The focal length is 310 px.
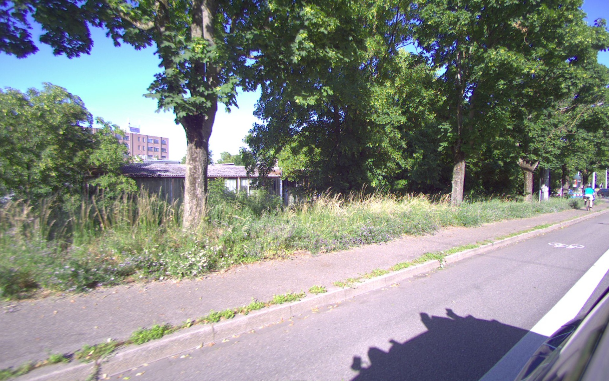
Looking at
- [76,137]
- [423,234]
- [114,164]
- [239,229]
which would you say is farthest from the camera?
[76,137]

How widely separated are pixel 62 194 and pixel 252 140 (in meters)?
15.3

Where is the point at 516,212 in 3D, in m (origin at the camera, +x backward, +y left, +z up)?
(-14.88, -10.23, -1.17)

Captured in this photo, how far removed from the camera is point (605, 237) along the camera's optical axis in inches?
398

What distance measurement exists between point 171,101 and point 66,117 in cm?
2123

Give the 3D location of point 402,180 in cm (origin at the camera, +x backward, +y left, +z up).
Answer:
(-2385, -769, 48)

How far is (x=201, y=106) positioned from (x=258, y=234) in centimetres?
284

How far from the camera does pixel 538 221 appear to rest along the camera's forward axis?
13.0 m

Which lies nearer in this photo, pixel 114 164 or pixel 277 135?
pixel 277 135

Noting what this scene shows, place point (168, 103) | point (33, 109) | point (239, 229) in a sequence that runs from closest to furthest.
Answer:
point (168, 103) < point (239, 229) < point (33, 109)

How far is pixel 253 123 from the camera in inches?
579

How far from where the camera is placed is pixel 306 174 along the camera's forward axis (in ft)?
63.7

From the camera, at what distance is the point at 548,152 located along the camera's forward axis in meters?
21.3

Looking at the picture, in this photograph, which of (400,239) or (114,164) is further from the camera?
(114,164)

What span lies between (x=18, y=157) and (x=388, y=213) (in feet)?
70.1

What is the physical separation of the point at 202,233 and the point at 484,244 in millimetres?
6796

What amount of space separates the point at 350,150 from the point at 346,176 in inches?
72.8

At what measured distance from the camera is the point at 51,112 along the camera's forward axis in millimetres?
20621

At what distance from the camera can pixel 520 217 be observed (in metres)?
14.4

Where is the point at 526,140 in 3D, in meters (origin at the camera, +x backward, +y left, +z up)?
(-22.30, -16.02, 3.17)

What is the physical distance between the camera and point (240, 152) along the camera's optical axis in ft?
50.9

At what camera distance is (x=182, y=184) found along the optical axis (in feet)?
88.5
